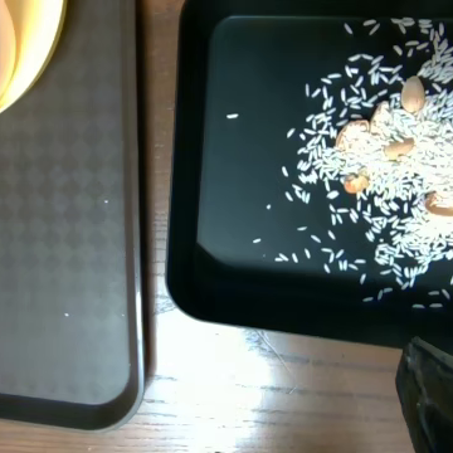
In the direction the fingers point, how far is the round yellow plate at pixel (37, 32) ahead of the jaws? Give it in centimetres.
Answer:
19.5
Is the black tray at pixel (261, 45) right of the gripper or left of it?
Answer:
right
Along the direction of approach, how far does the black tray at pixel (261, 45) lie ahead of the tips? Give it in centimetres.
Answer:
18.8
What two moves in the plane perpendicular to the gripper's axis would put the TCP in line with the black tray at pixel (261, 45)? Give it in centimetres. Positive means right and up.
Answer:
[4.0, 6.7]
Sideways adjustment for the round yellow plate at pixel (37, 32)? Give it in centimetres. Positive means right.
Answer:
-9.3
